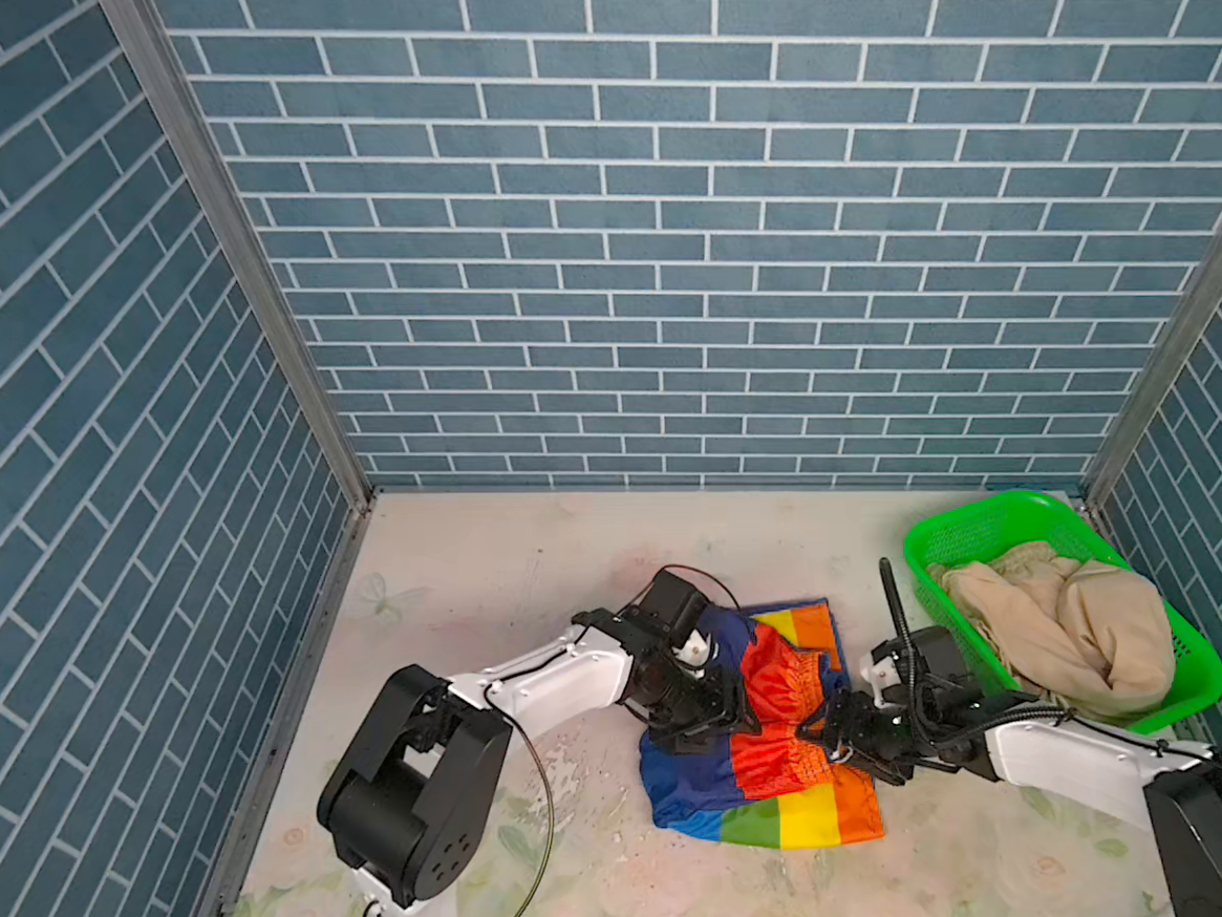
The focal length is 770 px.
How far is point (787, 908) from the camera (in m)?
0.838
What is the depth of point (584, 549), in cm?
116.5
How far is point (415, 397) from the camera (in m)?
1.140
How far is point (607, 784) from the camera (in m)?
0.926
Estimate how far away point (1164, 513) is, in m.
1.109
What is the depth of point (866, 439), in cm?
120.1
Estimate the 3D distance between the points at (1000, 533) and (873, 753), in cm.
46.5
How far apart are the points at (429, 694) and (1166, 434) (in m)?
1.062
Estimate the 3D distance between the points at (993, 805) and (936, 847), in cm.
9.3
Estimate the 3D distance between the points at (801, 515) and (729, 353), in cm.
29.1
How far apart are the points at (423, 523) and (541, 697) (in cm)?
75.0
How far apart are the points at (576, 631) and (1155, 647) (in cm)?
71.0
